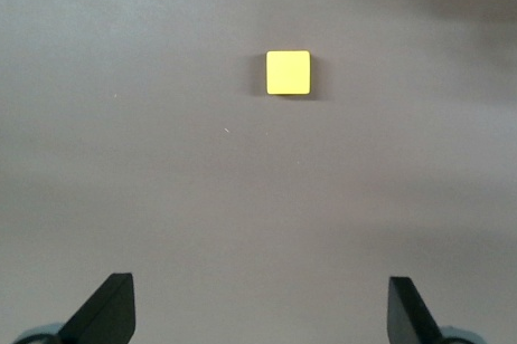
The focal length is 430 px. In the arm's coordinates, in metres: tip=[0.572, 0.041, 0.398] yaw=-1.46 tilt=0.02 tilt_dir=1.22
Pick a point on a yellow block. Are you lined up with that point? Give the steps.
Yellow block: pixel (287, 66)
Where the gripper would land: (287, 142)
Gap right in the image ≈ 0.003 m
Gap up in the image ≈ 0.095 m
Image right, in the arm's axes = (cos(yaw), sin(yaw)) = (cos(-1.46), sin(-1.46)) = (0.111, -0.994)
Image up, in the arm's axes = (-sin(yaw), cos(yaw)) = (0.994, 0.111)
Move = gap right × image right + gap up × image up = 0.003 × (0.111, -0.994) + 0.095 × (0.994, 0.111) = (0.095, 0.008) m
New position = tip + move = (0.572, 0.041) + (0.095, 0.008) = (0.667, 0.049) m
Length of the move = √(0.095² + 0.008²) = 0.095 m
Lined up (within 0.02 m)? 0.095 ≥ 0.02, so no
